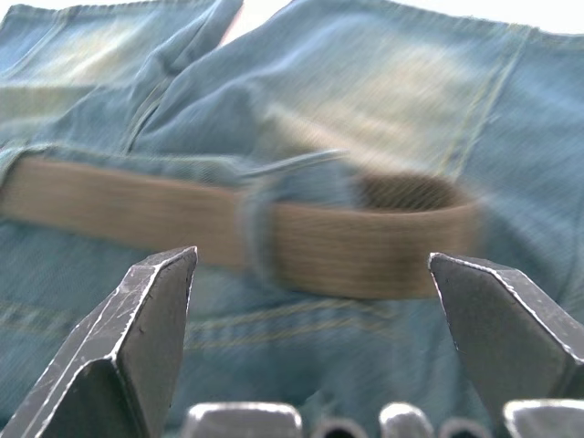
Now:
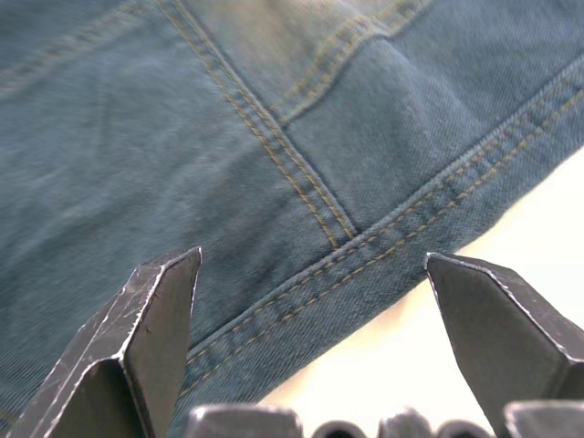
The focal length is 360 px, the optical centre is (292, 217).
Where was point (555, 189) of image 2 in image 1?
hidden
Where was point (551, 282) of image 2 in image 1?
hidden
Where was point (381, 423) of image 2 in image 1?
on the gripper
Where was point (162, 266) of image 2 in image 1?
on the gripper
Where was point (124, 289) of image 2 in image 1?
on the gripper
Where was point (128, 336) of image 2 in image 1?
on the gripper
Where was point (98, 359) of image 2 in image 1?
on the gripper
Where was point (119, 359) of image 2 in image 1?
on the gripper
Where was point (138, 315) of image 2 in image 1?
on the gripper
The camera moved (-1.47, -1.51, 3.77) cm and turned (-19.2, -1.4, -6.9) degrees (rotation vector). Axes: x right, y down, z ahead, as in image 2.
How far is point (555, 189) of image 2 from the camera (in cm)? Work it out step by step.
In image 1: hidden, so can't triangulate
Estimated depth ~ 11.6 cm
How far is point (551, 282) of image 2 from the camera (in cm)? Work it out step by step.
In image 1: hidden, so can't triangulate
Estimated depth ~ 10.8 cm
